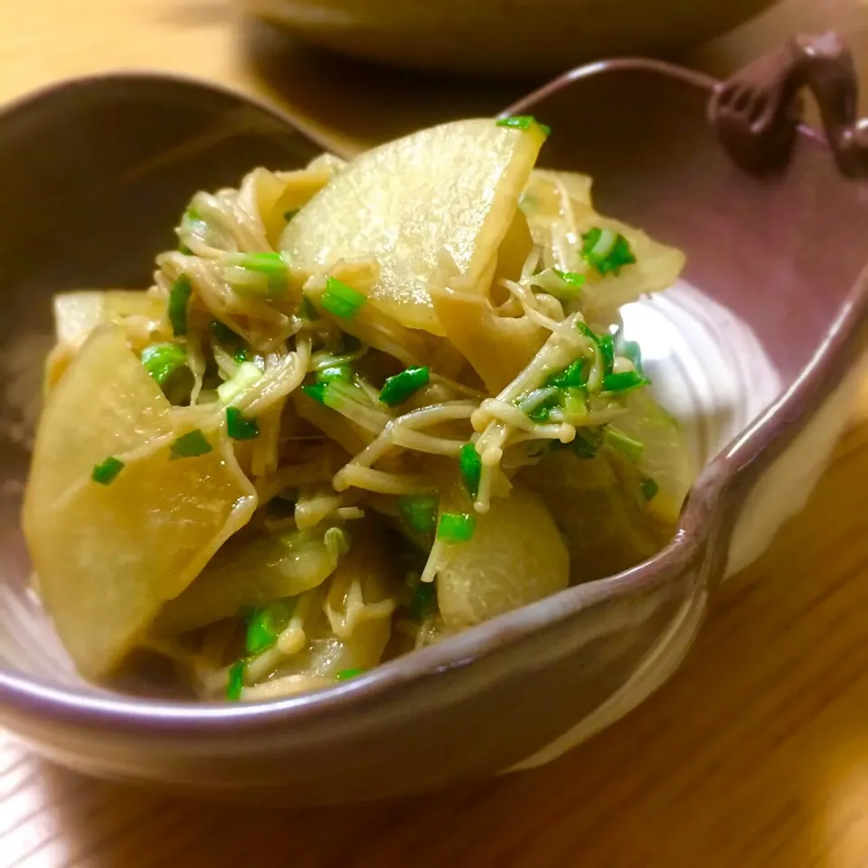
| the stir-fried dish z distance from camera | 214 millimeters |
| the green onion garnish at (179, 304) z distance from camera | 226 millimeters |
| the chopped green onion at (258, 273) z distance from camera | 219 millimeters |
| the spot at pixel (712, 653) z distance from camera | 231 millimeters |
| the spot at pixel (91, 303) z distance from camera | 261 millimeters |
| the spot at pixel (866, 181) z distance from camera | 260 millimeters |
